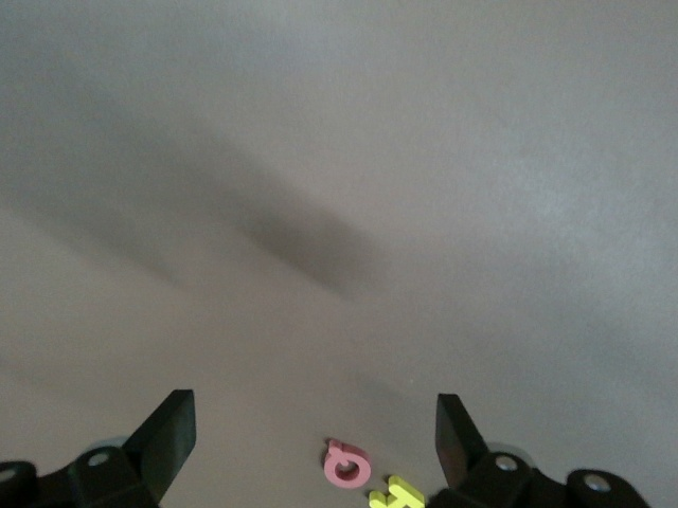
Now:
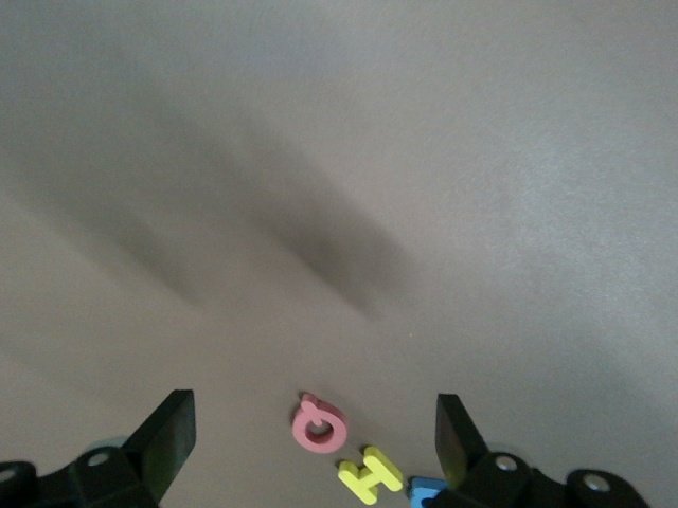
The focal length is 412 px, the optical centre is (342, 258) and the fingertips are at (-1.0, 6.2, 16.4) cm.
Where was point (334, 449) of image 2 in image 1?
[362, 483]
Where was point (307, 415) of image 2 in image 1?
[335, 458]
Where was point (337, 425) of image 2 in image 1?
[361, 463]
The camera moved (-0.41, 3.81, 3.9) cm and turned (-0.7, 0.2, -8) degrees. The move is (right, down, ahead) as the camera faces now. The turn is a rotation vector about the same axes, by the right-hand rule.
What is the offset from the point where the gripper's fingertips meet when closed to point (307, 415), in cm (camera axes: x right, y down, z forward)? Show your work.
In image 1: (335, 458)
Lens distortion: small
Corrected for the turn = (335, 458) rotated by (0.7, -0.2, 8) degrees = (306, 449)
Parallax in y = 449 − 415 = 34 px
Pixels from centre = 449 − 258 = 191 px
Depth = (focal length × move down − pixels from centre × move ahead) / parallax = (412 × 3.81 − 191 × 3.9) / 34 = (1569.72 − 744.9) / 34 = 824.82 / 34 = 24.3 cm
Right of the camera = (x − centre x) × depth / focal length = (307 − 342) × 24.3 / 412 = -2.1 cm
Down from the camera = (y − centre y) × depth / focal length = (415 − 258) × 24.3 / 412 = 9.3 cm
From the fingertips = (right, down, depth) − fingertips = (-2.1, 9.3, 24.3) − (-1.0, 6.2, 16.4) = (-1.1, 3.1, 7.9) cm
Between the fingers? no
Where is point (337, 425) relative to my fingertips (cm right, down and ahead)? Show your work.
In image 1: (361, 463)
Lens distortion: small
Corrected for the turn = (361, 463) rotated by (0.7, -0.2, 8) degrees = (331, 457)
Parallax in y = 457 − 425 = 32 px
Pixels from centre = 457 − 258 = 199 px
Depth = (focal length × move down − pixels from centre × move ahead) / parallax = (412 × 3.81 − 199 × 3.9) / 32 = (1569.72 − 776.1) / 32 = 793.62 / 32 = 24.8 cm
Right of the camera = (x − centre x) × depth / focal length = (337 − 342) × 24.8 / 412 = -0.3 cm
Down from the camera = (y − centre y) × depth / focal length = (425 − 258) × 24.8 / 412 = 10.1 cm
From the fingertips = (right, down, depth) − fingertips = (-0.3, 10.1, 24.8) − (-1.0, 6.2, 16.4) = (0.7, 3.9, 8.4) cm
Between the fingers? no
